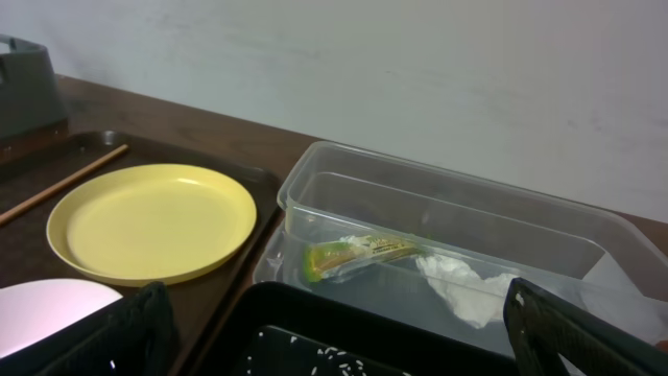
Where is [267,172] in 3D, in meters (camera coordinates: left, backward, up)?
(0.084, -0.452, 0.018)

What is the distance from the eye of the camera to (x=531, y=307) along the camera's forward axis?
0.080 metres

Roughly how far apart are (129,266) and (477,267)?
11.36 inches

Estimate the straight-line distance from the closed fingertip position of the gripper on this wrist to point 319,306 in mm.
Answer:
173

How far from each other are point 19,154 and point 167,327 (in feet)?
1.540

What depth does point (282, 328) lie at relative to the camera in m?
0.272

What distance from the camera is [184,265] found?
30.6 centimetres

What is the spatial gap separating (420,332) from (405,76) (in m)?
0.416

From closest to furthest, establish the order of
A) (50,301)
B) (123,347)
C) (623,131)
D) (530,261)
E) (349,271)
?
(123,347), (50,301), (349,271), (530,261), (623,131)

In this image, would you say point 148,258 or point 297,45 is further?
point 297,45

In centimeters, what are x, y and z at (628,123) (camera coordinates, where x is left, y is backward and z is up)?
(-45.7, -51.4, 9.6)

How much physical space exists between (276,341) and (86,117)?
0.490m

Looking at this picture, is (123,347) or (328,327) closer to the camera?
(123,347)

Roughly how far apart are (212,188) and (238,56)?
0.287 metres

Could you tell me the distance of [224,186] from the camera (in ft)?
1.328

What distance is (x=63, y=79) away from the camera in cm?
64.4

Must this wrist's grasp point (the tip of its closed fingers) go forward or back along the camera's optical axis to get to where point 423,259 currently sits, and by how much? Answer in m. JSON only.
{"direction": "forward", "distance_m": 0.163}

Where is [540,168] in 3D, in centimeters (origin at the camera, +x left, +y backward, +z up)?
(-35.6, -57.3, 3.0)

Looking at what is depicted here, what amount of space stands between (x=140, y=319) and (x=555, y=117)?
617mm

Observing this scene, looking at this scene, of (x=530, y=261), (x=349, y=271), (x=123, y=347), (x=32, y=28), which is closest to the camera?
(x=123, y=347)

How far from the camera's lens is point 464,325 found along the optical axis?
11.54 inches

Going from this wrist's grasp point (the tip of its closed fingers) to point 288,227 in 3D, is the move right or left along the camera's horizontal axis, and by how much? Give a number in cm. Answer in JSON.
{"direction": "left", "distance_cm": 3.4}

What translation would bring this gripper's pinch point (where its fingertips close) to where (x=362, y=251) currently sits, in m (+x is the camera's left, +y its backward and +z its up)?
(-0.026, -0.176, -0.017)

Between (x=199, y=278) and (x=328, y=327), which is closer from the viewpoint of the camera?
(x=328, y=327)

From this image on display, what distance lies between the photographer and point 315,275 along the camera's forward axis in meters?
0.302

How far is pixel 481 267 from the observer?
0.251 m

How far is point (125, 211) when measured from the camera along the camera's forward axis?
353 mm
